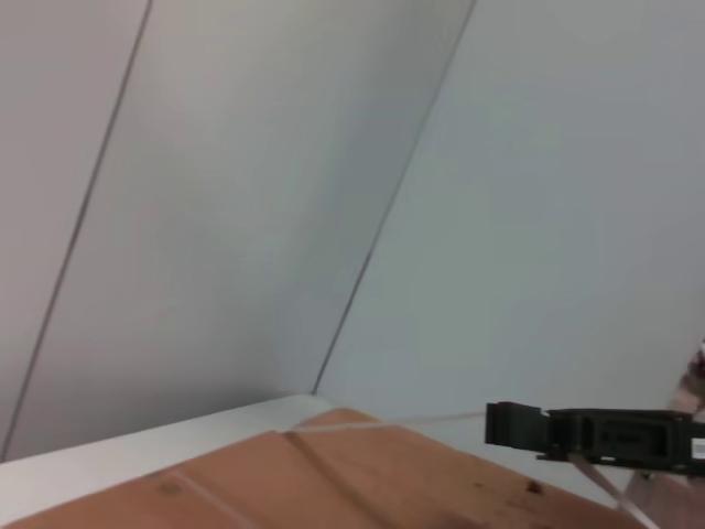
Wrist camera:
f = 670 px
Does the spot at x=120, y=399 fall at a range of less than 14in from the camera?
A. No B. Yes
A
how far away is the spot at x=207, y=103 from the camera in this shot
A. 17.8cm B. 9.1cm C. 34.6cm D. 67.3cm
D
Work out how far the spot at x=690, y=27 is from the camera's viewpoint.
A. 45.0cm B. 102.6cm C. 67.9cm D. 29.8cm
C
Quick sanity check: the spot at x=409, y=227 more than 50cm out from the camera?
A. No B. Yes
B
